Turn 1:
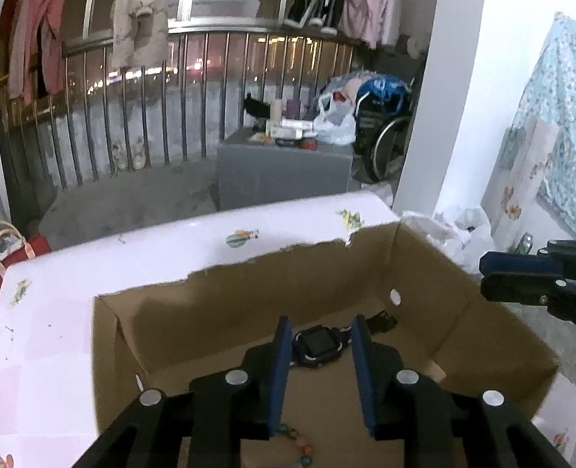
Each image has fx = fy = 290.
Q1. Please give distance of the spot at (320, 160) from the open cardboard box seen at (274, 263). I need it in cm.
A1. 90.0

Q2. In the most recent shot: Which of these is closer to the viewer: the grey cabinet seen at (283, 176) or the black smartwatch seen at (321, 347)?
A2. black smartwatch

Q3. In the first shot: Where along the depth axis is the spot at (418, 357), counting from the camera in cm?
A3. 26.5

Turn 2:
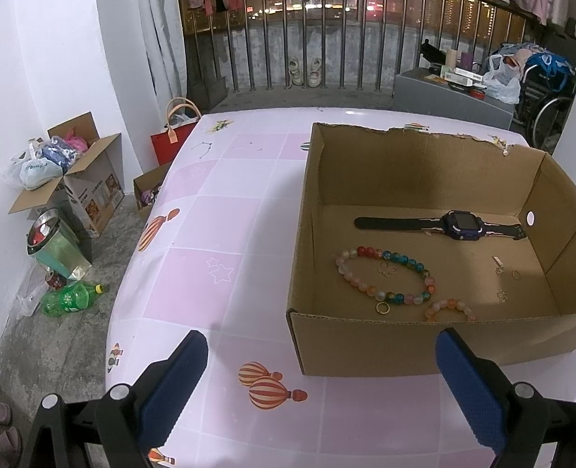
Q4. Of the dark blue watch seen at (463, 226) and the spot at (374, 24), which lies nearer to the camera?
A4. dark blue watch seen at (463, 226)

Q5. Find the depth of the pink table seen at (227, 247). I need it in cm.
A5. 32.1

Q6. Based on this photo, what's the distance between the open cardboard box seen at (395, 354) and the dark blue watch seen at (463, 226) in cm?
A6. 20.6

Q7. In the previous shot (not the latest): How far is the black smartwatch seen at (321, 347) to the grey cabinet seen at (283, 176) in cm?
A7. 94.7

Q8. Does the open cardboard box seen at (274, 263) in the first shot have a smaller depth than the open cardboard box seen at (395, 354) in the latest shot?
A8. no

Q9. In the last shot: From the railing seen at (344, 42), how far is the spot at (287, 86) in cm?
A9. 59.1

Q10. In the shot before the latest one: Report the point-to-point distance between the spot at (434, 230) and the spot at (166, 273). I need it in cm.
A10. 115.6

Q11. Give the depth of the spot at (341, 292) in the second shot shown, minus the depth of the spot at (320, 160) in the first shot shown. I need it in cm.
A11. -80.9

